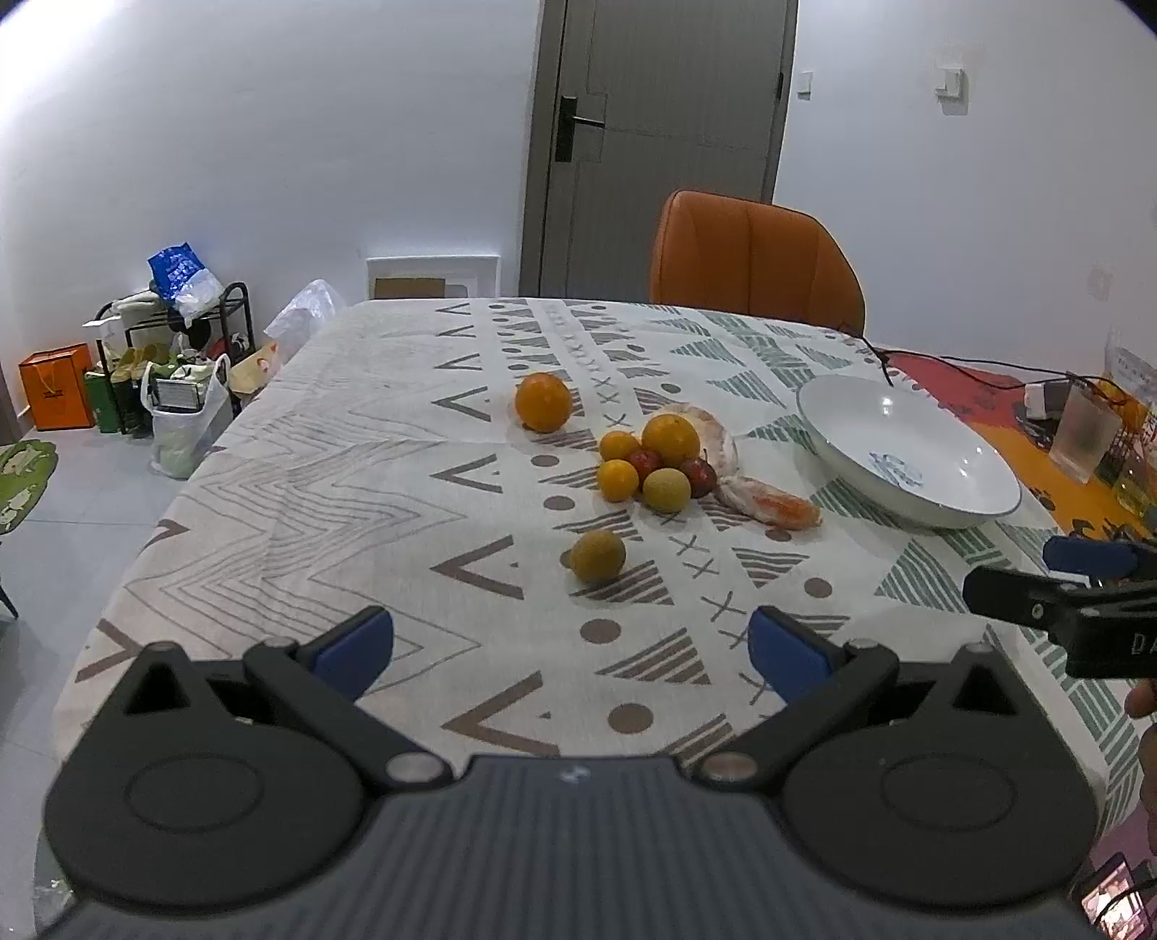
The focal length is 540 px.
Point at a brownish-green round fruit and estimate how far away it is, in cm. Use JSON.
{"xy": [600, 553], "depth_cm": 25.7}
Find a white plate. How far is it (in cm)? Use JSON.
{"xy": [905, 452], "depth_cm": 40.7}
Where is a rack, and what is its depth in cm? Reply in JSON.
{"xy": [235, 298], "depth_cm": 154.0}
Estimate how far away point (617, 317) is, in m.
0.605
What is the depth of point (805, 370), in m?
0.541
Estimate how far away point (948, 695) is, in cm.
6.5
